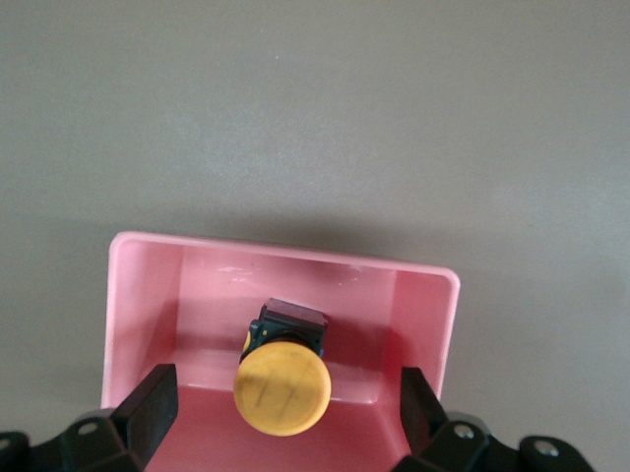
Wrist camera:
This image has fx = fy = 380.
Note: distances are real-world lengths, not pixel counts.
distance from point (358, 414) to point (382, 195) is roughly 13.4 cm
The estimated depth of the yellow cap seen at (283, 392) from the camera is 15.0 cm.
Point (382, 195) is at a depth of 22.7 cm.
The camera sees point (104, 227) at a depth of 22.2 cm.
The camera is separated from point (176, 112) by 21.7 cm.
Point (350, 238) has a depth from the camera of 22.9 cm.
The distance from the camera to point (363, 433) is 21.6 cm.
